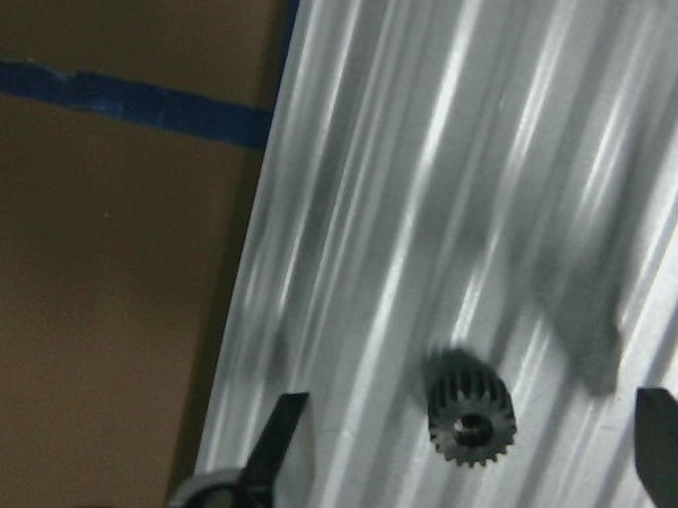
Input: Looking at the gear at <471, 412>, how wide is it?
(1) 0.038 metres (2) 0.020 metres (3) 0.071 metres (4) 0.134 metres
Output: 2
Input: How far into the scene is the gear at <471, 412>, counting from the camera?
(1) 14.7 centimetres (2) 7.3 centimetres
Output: 1
